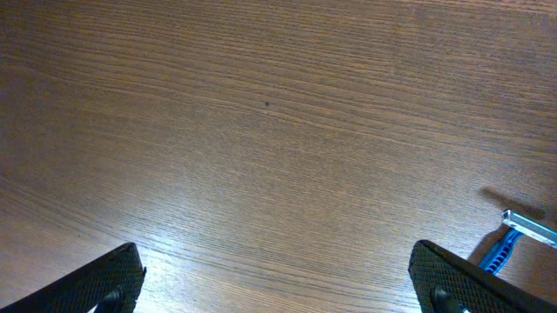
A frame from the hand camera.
camera to point column 281, row 100 distance pls
Report lengths in cm.

24.5 cm

Is point column 150, row 132 more than 17 cm from where the picture was taken? (Y/N)

Y

From the viewpoint of this shot, is point column 92, row 154 under 12 cm away? (Y/N)

N

Range to point column 174, row 176 (cm)?

28.3 cm

What distance is point column 439, row 36 from the camera at (cm)?

21.1 cm

